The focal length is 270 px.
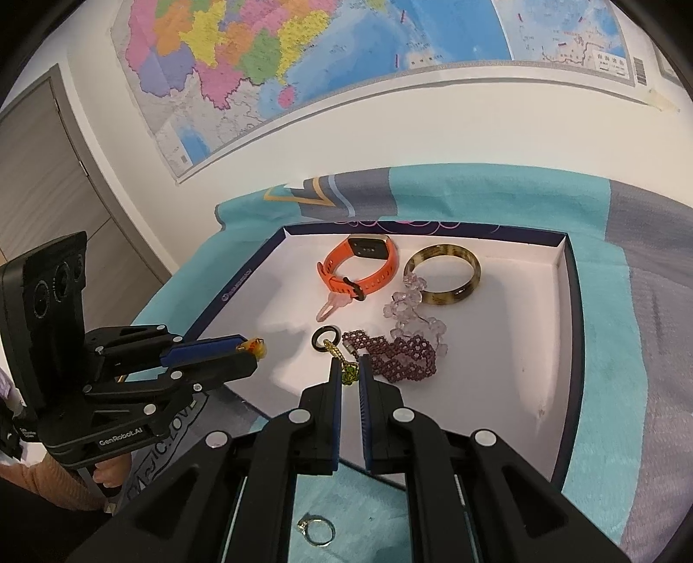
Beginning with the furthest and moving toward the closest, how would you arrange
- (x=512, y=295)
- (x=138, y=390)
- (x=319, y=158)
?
1. (x=319, y=158)
2. (x=512, y=295)
3. (x=138, y=390)

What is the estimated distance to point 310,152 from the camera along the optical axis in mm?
336

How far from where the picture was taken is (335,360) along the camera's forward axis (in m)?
0.118

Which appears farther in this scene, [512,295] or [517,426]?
[512,295]

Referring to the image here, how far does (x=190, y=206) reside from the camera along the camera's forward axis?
65.0cm

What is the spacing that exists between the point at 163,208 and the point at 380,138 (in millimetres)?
911

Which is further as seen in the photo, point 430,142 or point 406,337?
point 430,142

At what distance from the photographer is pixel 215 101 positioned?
32.0 cm

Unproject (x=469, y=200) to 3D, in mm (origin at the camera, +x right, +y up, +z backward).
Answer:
(131, 106, -250)

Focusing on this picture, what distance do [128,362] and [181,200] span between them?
0.719m

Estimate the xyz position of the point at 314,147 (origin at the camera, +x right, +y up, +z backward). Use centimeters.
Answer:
(-4.7, 21.3, -32.7)

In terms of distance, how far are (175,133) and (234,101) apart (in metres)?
0.257

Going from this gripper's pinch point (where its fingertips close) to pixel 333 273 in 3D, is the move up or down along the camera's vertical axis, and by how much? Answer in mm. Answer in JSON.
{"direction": "up", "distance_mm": 61}

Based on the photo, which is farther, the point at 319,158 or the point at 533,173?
the point at 319,158

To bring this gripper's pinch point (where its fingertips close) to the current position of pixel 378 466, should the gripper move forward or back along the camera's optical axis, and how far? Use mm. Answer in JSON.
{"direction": "back", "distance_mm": 62}

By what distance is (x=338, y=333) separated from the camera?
0.197 metres

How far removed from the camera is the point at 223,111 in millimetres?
334

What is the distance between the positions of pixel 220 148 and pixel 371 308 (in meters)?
0.448

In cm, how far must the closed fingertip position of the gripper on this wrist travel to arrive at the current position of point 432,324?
6.6

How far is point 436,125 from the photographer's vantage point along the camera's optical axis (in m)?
0.227

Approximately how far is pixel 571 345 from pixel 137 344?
0.270 meters

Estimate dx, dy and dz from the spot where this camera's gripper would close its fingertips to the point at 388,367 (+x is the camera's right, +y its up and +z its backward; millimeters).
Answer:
(24, -6, -33)

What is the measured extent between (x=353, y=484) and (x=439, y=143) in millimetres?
314

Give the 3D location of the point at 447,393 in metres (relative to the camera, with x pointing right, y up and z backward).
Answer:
(0.058, -0.055, -0.140)

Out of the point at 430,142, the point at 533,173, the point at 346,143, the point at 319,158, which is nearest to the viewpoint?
the point at 533,173

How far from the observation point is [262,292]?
0.901ft

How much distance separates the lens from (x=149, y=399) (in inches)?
3.97
